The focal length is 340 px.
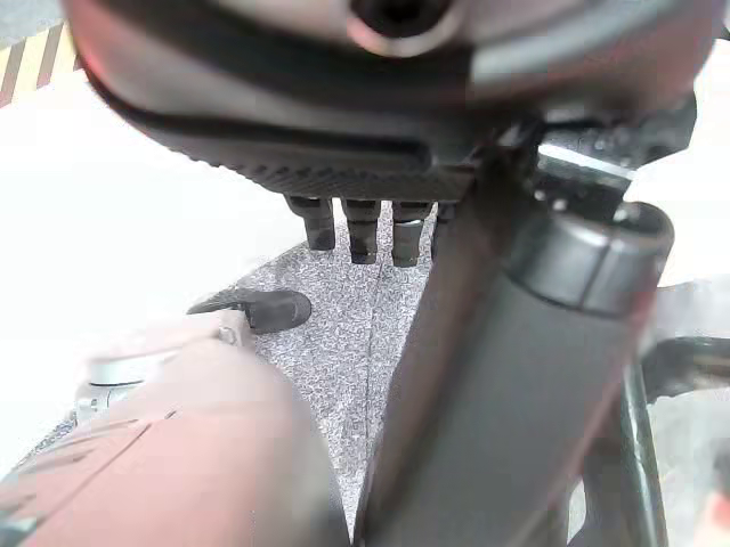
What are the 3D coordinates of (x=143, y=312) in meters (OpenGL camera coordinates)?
(-0.369, -0.038, -0.536)

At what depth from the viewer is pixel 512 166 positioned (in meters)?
0.057

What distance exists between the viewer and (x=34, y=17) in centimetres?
52.1

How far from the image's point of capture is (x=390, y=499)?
0.270 ft

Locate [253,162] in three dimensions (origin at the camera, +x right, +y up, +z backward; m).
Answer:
(-0.024, 0.024, -0.064)

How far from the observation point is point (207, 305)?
0.560m

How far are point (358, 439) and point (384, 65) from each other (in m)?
0.640

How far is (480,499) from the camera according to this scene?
69 millimetres

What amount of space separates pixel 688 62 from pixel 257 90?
0.059 metres

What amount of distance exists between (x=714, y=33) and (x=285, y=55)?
56mm

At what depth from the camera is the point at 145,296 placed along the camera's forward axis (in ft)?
1.760

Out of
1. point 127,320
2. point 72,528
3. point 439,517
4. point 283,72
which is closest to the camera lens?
point 283,72

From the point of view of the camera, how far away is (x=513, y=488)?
0.220 ft

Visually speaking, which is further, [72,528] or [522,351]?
[72,528]

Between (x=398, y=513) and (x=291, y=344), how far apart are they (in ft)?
1.762

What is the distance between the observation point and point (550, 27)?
41mm

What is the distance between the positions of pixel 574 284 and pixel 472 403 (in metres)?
0.027

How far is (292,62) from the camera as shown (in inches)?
1.79

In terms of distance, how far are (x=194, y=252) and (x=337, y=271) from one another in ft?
0.754

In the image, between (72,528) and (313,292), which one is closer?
(72,528)

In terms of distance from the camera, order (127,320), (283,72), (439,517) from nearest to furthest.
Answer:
(283,72)
(439,517)
(127,320)

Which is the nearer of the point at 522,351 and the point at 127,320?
the point at 522,351

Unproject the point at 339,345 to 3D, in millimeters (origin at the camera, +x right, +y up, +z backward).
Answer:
(-74, -102, -611)
